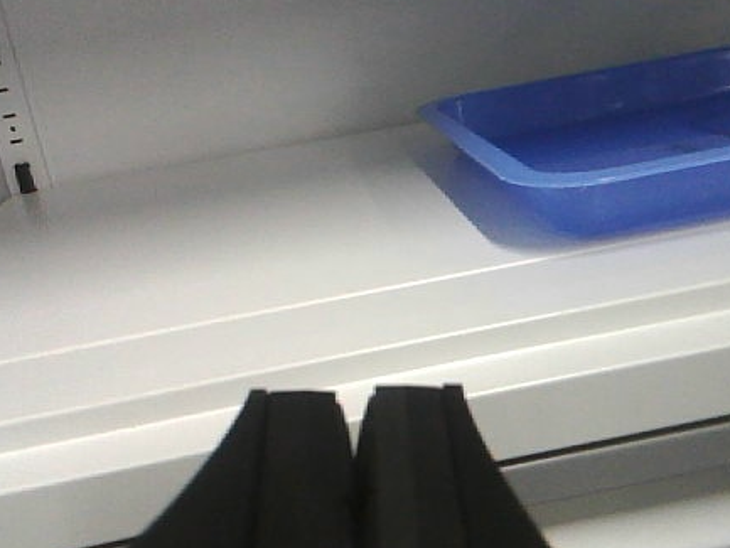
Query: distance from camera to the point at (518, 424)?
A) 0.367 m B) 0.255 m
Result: B
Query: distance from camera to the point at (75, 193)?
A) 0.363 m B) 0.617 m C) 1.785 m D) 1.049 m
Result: B
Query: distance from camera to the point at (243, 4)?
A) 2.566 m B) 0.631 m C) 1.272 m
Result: B
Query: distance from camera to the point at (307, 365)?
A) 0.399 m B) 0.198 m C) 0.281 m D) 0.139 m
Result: C
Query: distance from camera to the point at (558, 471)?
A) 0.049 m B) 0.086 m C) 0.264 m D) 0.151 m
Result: C
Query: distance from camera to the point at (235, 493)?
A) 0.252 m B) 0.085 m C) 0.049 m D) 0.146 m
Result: B
